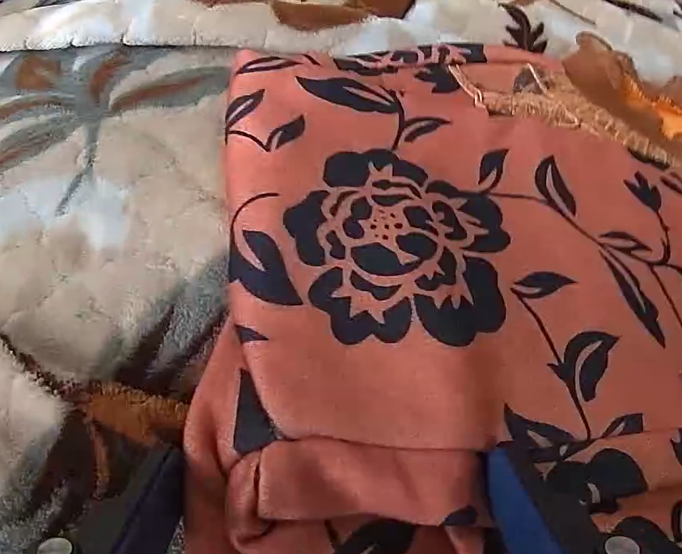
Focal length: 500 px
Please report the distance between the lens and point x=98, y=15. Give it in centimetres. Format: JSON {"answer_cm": 22.1}
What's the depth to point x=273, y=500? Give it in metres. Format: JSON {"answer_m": 0.096}
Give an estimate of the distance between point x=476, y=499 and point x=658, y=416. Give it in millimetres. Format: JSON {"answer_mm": 63}
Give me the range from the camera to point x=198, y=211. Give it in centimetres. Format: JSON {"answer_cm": 17.0}
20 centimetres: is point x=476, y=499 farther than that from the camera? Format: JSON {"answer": false}
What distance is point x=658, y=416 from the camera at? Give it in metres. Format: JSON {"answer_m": 0.115}
